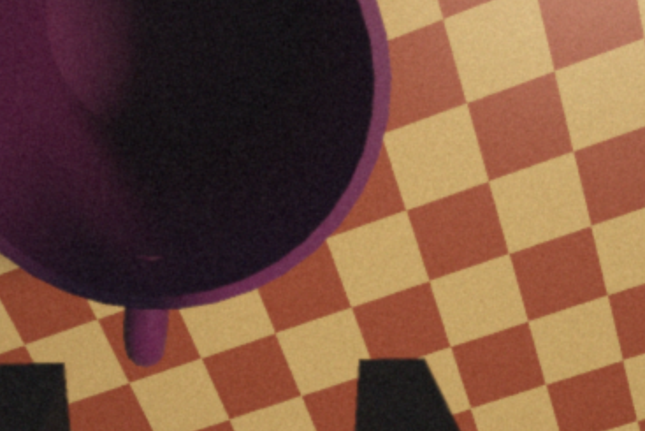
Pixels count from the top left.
The lateral shift required before the jaws line up with the mug is 1.9 cm left.
In this image, pixel <129, 275> sits on the gripper's left.
In my own camera frame, to point at the mug I have to go up.
